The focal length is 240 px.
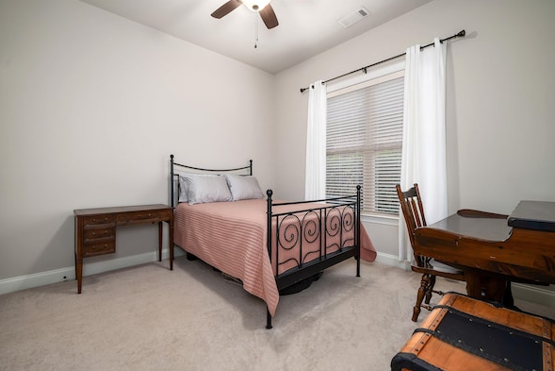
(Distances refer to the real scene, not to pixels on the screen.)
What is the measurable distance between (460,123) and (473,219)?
1071 millimetres

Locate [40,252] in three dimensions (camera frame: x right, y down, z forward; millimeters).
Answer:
(-2394, 671, 2392)

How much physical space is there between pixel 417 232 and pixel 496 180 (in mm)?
1530

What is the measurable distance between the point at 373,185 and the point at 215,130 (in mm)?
2428

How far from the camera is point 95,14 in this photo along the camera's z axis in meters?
2.66

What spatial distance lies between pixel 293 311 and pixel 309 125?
268 cm

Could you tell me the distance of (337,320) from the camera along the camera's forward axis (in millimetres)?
1875

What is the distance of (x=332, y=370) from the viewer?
54.7 inches

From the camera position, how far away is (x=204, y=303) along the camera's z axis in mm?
2096

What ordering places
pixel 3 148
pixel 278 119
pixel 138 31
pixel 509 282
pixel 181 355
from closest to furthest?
pixel 181 355 → pixel 509 282 → pixel 3 148 → pixel 138 31 → pixel 278 119

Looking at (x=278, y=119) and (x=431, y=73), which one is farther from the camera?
(x=278, y=119)

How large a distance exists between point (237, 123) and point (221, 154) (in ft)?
2.01

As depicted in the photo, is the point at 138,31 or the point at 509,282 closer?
the point at 509,282

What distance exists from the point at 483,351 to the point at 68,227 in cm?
337

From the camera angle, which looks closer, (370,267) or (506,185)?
(506,185)

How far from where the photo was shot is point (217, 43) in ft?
11.2

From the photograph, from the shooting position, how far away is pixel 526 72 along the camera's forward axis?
7.21ft

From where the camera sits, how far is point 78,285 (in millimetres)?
2207

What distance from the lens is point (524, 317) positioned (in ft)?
3.53

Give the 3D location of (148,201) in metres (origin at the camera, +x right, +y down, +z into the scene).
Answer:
(-1.67, 0.20, 3.10)

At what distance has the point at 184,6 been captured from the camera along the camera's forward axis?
2.64m

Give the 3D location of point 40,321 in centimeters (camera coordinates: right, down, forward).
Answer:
(-176, 101, 178)

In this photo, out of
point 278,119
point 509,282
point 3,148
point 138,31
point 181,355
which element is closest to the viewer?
point 181,355
